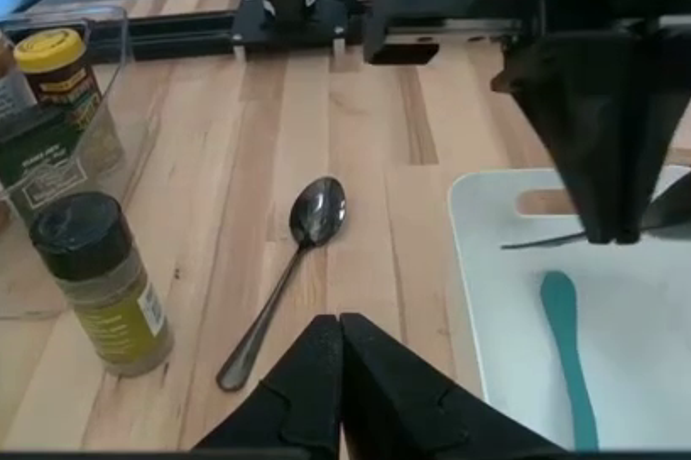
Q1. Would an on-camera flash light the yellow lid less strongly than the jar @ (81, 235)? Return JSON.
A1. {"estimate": "yes"}

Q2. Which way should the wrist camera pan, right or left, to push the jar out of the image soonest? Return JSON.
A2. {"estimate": "right"}

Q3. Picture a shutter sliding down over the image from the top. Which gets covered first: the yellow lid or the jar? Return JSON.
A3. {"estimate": "the yellow lid"}

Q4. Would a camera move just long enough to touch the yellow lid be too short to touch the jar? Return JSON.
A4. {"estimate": "no"}

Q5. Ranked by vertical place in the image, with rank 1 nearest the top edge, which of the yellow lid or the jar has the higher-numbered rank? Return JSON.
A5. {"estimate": "the jar"}

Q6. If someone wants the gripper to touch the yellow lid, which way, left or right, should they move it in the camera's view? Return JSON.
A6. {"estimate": "left"}

